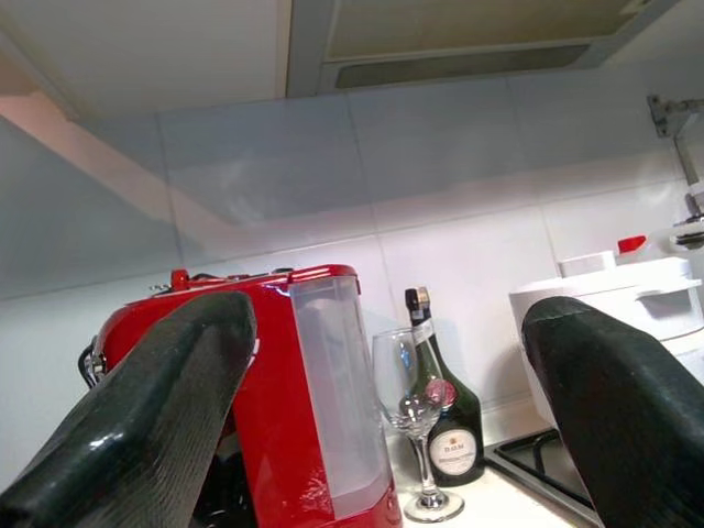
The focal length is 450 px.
**What distance is the dark green bottle at column 444, row 419 from the camera at?**
Looks like 540 millimeters.

**If you measured straight from the spot at pixel column 451, row 42 to the dark green bottle at column 444, row 419 with a ruler, what would you get?**
Roughly 524 millimeters in a straight line.

**How much is the distance from the red coffee machine at column 281, row 418 to the spot at pixel column 553, row 470?**
I get 310 millimeters.

**depth of the red coffee machine at column 281, row 418**
Roughly 405 millimeters.

**Does the spot at pixel column 553, row 470 appear deeper in the image than the spot at pixel column 201, row 405?**
yes

**Tell me the distance from the viewpoint to the spot at pixel column 201, row 235.**
Maybe 643 millimeters.

